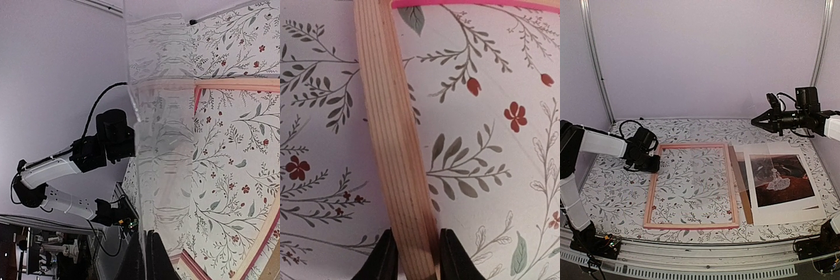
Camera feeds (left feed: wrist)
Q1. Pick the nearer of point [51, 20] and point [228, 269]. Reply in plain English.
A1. The nearer to the camera, of point [51, 20] and point [228, 269], is point [228, 269].

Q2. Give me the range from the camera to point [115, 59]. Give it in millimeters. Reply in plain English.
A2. The depth of point [115, 59] is 777 millimetres.

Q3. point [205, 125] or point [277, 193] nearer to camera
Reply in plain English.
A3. Measured from the camera, the closer of point [205, 125] and point [277, 193] is point [277, 193].

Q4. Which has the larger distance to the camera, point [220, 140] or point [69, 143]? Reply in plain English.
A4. Of point [220, 140] and point [69, 143], the more distant from the viewpoint is point [69, 143].

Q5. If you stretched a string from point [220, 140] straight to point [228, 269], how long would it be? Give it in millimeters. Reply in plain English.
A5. Going straight from point [220, 140] to point [228, 269] covers 273 millimetres.

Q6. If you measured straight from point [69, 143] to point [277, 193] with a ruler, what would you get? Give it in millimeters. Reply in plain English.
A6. Point [69, 143] and point [277, 193] sit about 749 millimetres from each other.

